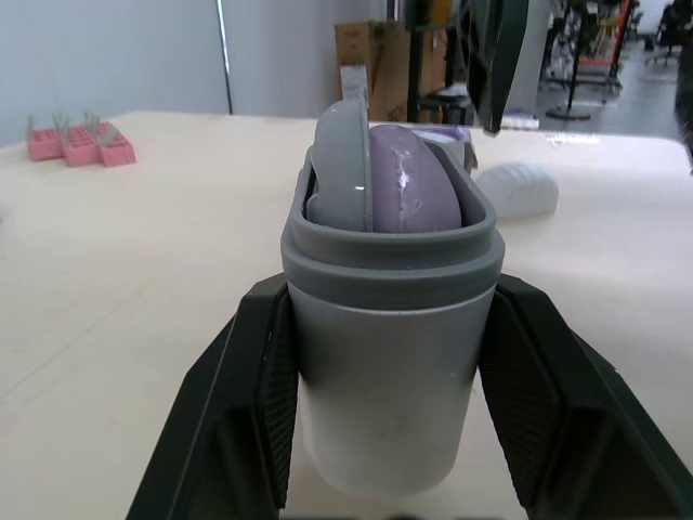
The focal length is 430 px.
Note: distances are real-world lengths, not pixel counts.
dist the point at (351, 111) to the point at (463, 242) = 4 cm
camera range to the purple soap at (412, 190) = 8 cm
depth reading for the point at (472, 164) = 37 cm
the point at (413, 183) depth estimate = 8 cm
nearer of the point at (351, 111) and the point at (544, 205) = the point at (351, 111)
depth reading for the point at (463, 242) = 7 cm
